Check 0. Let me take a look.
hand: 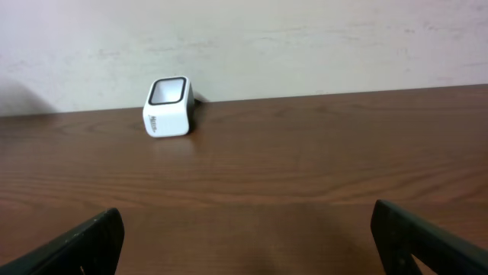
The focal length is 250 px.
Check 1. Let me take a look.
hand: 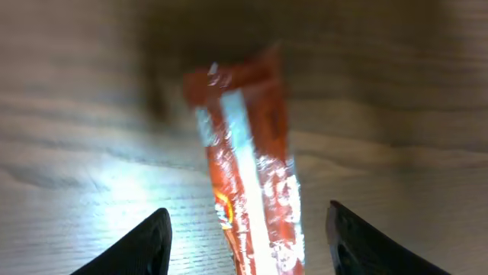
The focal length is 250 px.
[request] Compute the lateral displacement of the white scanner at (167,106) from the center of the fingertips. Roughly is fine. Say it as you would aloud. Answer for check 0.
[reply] left fourteen centimetres
